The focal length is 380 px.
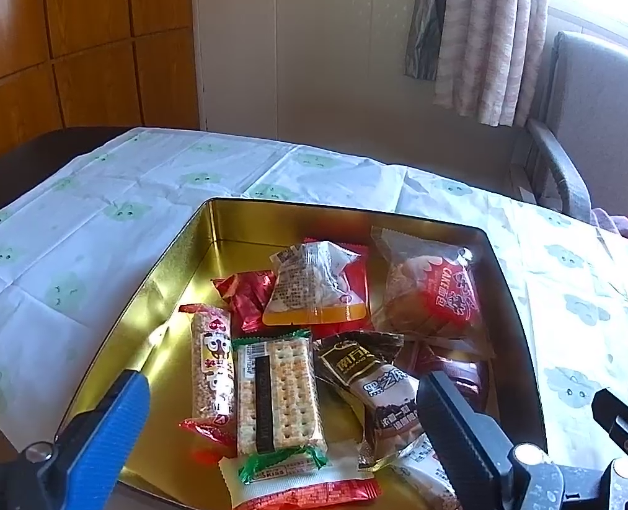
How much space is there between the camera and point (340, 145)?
5.105 feet

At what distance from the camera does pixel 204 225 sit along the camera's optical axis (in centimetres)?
36.2

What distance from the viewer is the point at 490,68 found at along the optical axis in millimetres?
917

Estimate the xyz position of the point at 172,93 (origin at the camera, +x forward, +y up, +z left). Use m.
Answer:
(1.496, 0.722, 0.615)

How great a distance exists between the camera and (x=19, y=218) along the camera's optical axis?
425mm

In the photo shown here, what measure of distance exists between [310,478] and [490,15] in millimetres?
1170

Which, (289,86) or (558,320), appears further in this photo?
(289,86)

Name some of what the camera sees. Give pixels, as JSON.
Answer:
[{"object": "red-printed clear wrapper", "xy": [433, 298]}]

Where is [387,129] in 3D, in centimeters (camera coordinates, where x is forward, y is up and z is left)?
(143.4, 49.7, -29.7)

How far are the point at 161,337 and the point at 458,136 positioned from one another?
1.357m

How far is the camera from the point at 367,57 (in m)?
1.305

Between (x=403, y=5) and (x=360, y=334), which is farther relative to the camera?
(x=403, y=5)

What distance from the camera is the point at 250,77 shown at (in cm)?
153.3

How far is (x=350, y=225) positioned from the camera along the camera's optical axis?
0.359 meters

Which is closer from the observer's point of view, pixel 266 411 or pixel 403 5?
pixel 266 411

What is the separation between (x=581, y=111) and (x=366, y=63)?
31.64 inches

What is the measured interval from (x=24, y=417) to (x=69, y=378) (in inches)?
2.04

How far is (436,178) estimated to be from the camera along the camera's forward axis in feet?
1.765
